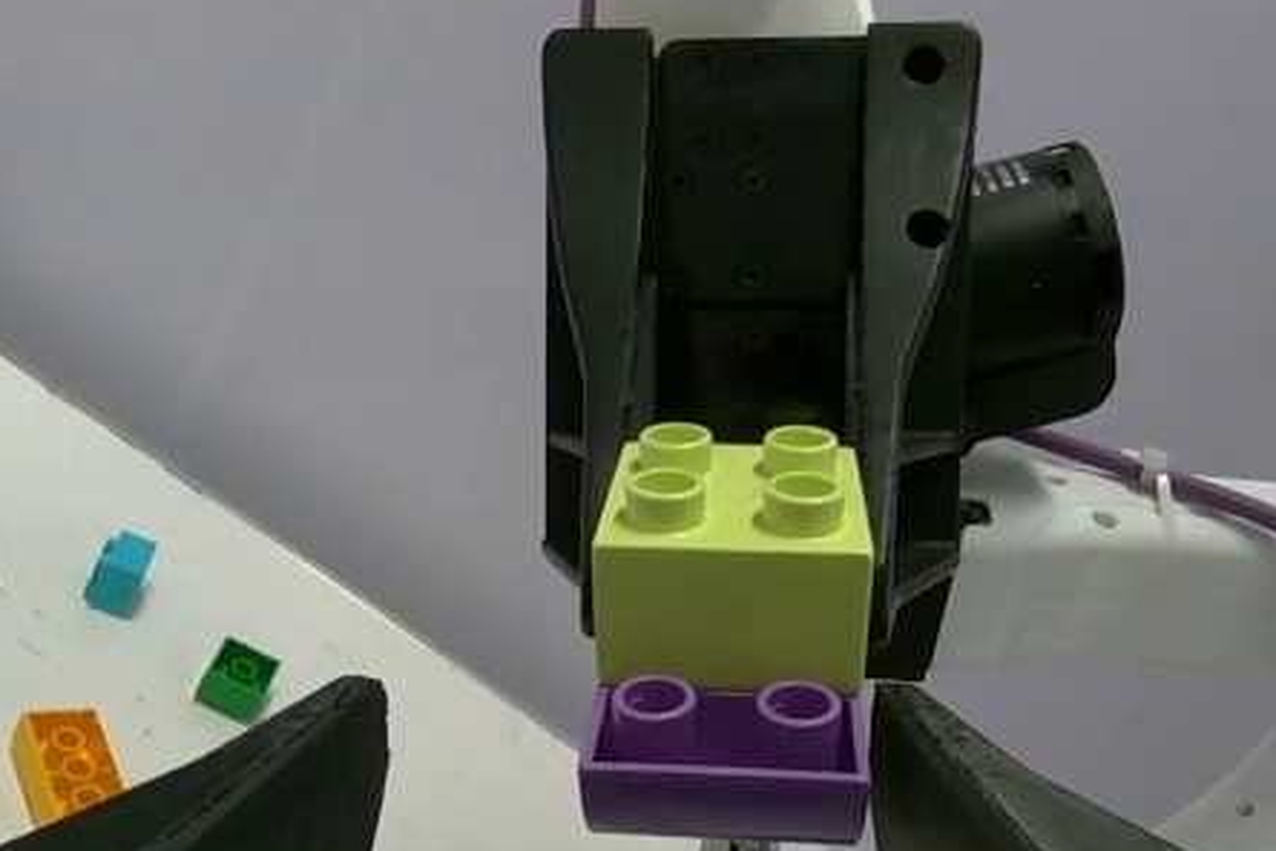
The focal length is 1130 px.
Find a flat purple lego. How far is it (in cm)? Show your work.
Location: (728, 760)
Opposite edges: (585, 753), (869, 765)
Span in pixels = sqrt((869 - 585)^2 + (765 - 753)^2) = 284 px
Actual span ≈ 3.2 cm
Distance from the camera = focal length * actual span / span in pixels = 1130 * 3.2 / 284 = 12.7 cm
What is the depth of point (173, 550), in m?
0.66
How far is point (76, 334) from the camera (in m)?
0.75
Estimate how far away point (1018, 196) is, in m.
0.28
